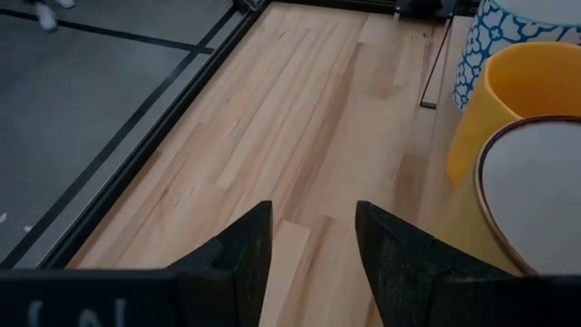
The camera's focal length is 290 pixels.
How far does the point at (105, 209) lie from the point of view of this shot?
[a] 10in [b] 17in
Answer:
b
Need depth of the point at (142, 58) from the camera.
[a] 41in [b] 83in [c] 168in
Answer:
b
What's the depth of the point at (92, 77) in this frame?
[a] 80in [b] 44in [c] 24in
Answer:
a
